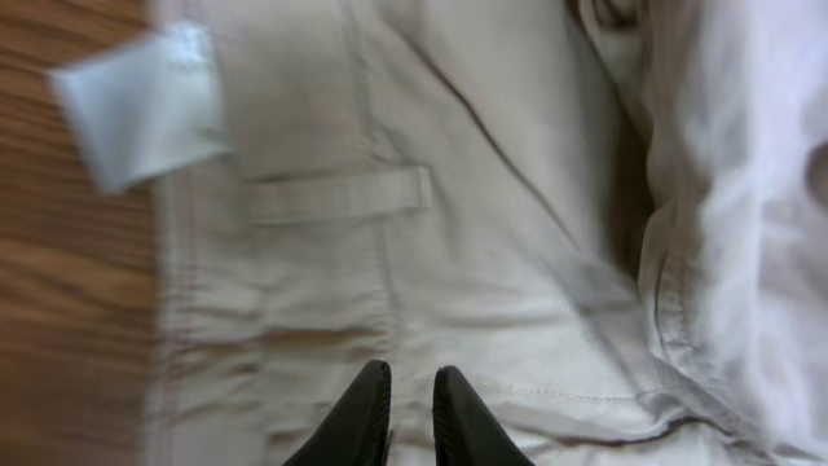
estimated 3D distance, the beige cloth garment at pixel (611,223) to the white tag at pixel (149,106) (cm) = 15
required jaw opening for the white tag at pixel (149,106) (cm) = 4
